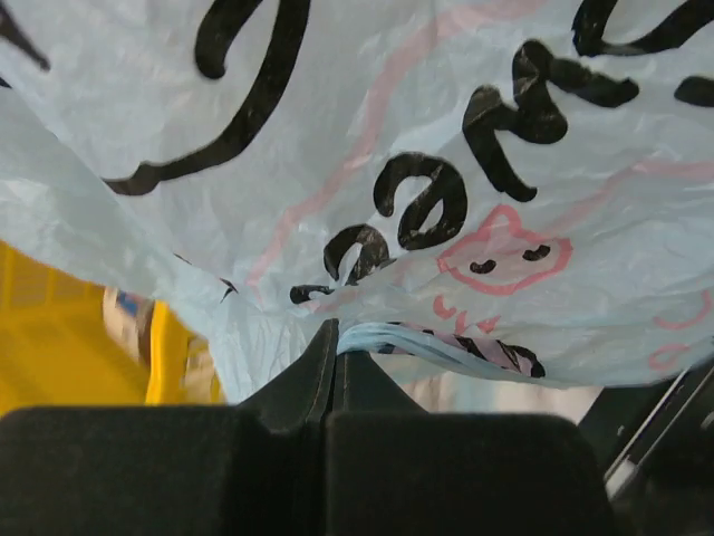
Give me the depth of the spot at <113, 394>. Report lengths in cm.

47.9 centimetres from the camera.

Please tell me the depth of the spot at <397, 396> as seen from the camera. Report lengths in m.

I'd estimate 0.083 metres.

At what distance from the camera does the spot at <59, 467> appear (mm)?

About 30 millimetres.

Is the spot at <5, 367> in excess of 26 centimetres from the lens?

yes

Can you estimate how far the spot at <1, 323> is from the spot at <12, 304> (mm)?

That's roughly 41 millimetres.

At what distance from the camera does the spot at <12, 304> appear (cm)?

The camera is 55.1 centimetres from the spot at <12, 304>.

